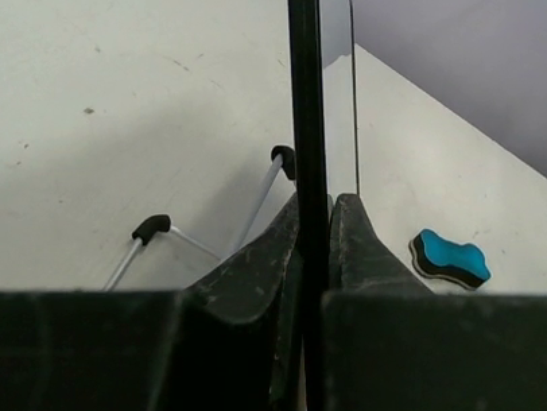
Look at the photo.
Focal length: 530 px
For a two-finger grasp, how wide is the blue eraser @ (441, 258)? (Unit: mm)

~33 millimeters

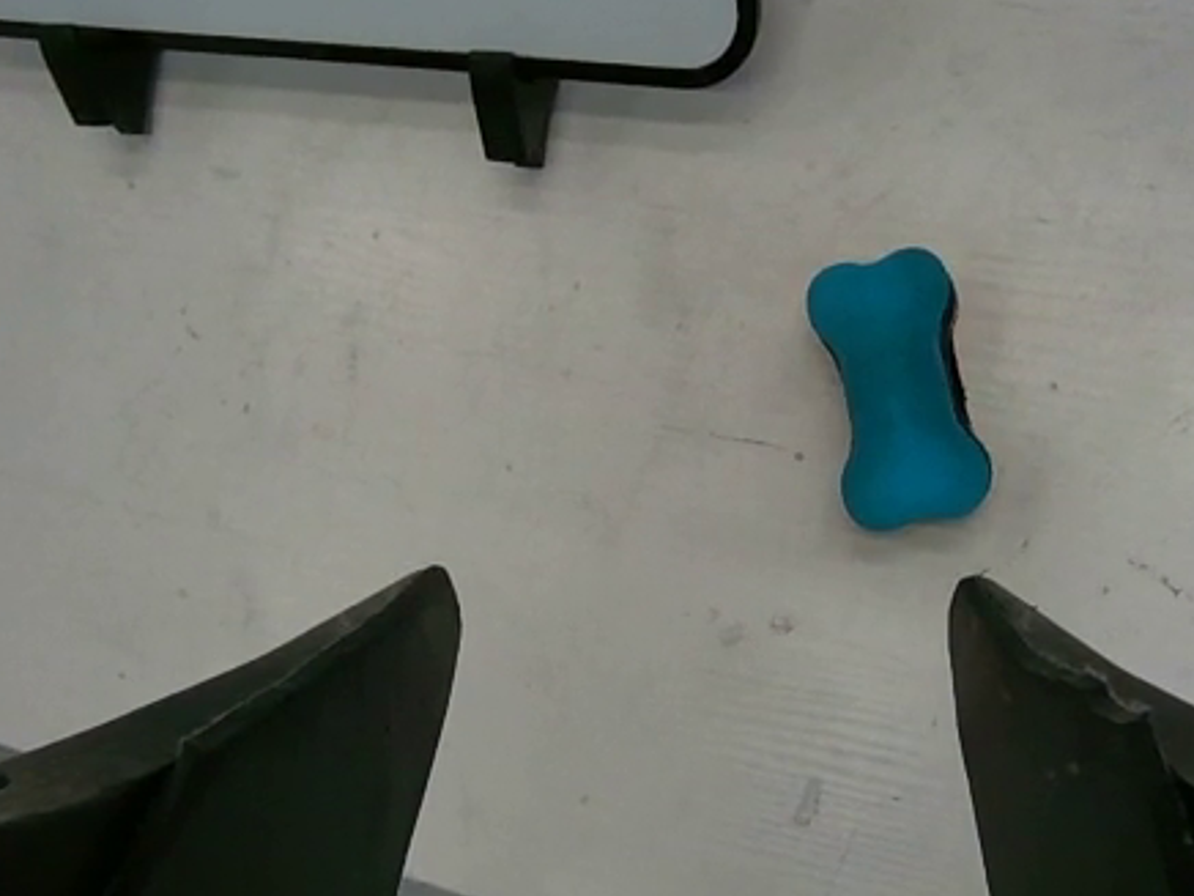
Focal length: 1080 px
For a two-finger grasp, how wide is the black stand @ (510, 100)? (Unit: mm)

~21 millimeters

